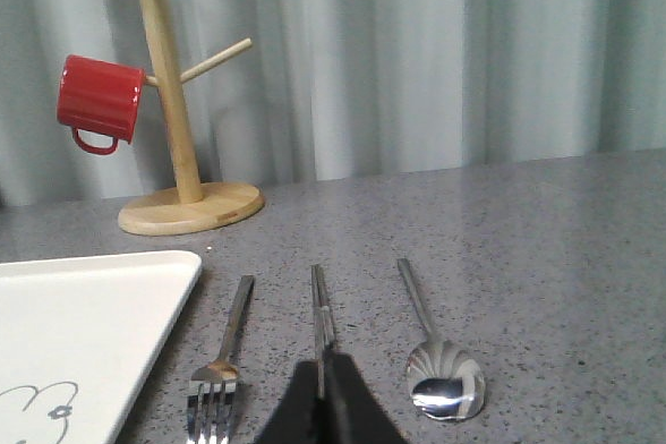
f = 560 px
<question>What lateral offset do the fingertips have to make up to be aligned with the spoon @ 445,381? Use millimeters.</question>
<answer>59 millimeters right</answer>
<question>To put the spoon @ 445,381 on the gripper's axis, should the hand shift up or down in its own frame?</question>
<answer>down</answer>
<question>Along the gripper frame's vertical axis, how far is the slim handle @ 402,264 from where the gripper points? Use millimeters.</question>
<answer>87 millimeters down</answer>
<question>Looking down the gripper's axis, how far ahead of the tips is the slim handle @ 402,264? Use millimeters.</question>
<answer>286 millimeters</answer>
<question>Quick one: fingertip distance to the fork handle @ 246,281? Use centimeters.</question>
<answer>30 centimeters</answer>
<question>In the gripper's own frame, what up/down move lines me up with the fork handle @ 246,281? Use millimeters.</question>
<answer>98 millimeters down</answer>
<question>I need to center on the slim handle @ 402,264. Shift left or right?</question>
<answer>right</answer>
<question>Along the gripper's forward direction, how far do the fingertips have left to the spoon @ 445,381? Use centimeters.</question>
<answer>13 centimeters</answer>
